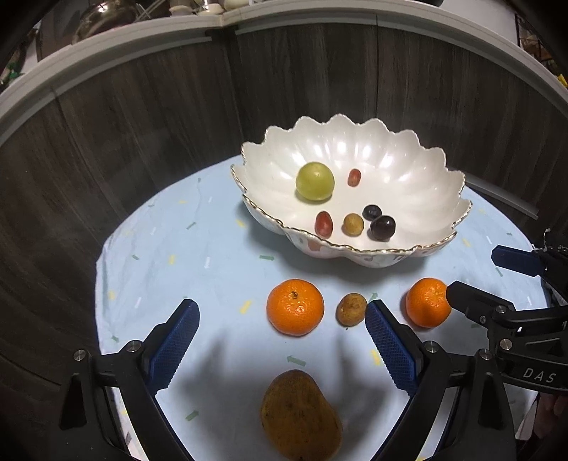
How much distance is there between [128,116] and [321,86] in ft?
1.368

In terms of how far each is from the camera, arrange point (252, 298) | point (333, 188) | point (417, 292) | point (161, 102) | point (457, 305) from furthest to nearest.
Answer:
point (161, 102)
point (333, 188)
point (252, 298)
point (417, 292)
point (457, 305)

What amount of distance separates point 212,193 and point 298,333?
0.799 feet

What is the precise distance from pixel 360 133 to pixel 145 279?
379 mm

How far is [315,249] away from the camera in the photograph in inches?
6.53

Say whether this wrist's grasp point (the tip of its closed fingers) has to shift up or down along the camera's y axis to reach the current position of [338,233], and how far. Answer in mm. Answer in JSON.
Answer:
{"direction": "up", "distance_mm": 43}

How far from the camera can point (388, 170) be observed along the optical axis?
29.6 cm

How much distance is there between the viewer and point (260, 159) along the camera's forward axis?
27.9 centimetres

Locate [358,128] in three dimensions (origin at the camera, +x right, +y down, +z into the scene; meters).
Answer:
(0.127, -0.186, 0.312)

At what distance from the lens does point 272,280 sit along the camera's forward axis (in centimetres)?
21.1

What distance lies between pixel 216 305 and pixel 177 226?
0.455 ft

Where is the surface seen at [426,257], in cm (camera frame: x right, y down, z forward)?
(16.2, 1.9, 20.5)

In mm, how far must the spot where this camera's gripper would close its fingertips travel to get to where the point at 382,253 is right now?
74

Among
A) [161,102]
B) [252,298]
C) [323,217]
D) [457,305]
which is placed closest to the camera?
[457,305]

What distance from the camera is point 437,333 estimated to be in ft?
0.490

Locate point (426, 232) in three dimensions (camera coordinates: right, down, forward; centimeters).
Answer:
(16.2, -1.0, 20.5)

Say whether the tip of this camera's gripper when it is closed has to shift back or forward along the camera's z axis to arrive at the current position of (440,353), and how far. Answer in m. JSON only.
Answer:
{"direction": "back", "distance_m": 0.071}

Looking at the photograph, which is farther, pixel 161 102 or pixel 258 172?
pixel 161 102

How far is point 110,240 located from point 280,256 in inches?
10.92

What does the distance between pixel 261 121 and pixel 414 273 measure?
21.64 inches

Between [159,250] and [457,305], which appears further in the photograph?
[159,250]

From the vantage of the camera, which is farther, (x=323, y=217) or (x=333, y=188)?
(x=333, y=188)

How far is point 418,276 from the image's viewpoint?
7.57 inches

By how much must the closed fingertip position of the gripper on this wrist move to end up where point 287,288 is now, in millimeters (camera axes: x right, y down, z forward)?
(5, 2, 35)

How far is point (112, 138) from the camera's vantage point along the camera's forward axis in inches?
10.38

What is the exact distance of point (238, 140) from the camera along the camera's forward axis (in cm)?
60.0

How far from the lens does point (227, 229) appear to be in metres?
0.262
